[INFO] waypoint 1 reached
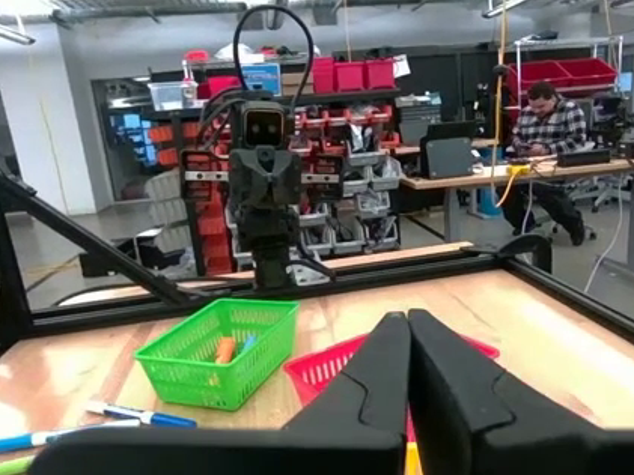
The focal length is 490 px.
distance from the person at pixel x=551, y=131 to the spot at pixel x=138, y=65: 370 centimeters
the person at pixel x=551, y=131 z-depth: 276 centimeters
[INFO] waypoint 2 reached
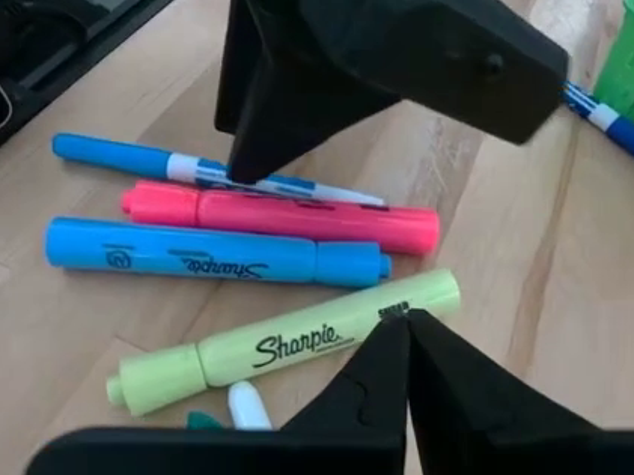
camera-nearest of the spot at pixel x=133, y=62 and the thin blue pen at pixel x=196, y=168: the thin blue pen at pixel x=196, y=168
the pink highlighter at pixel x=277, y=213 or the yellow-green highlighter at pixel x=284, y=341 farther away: the pink highlighter
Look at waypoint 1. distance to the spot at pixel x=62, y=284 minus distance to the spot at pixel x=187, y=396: 292 centimeters
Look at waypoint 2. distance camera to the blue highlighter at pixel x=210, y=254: 17 centimeters
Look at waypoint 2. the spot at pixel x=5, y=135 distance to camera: 21 centimeters
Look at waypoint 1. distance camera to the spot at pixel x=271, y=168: 52 centimeters
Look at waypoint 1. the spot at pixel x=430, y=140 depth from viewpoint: 221 centimeters
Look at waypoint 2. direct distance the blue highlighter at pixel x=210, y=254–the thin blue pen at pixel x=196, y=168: 4 centimeters
